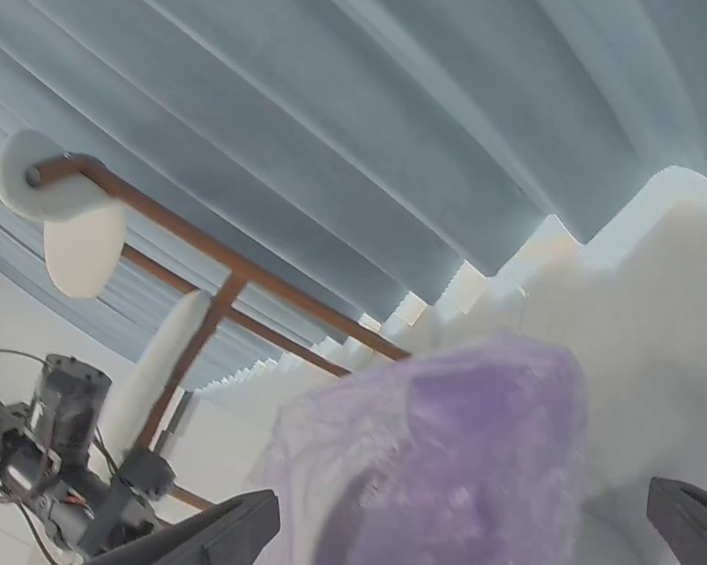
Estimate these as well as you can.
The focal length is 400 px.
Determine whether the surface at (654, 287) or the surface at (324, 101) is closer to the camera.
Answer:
The surface at (654, 287) is in front.
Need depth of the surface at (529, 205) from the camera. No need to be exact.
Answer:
Roughly 63 centimeters.
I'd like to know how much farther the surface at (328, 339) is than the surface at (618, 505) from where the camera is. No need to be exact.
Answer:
About 89 centimeters further away.
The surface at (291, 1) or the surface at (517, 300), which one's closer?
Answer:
The surface at (291, 1), it seems.
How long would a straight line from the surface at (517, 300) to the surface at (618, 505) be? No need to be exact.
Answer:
Close to 40 centimeters.
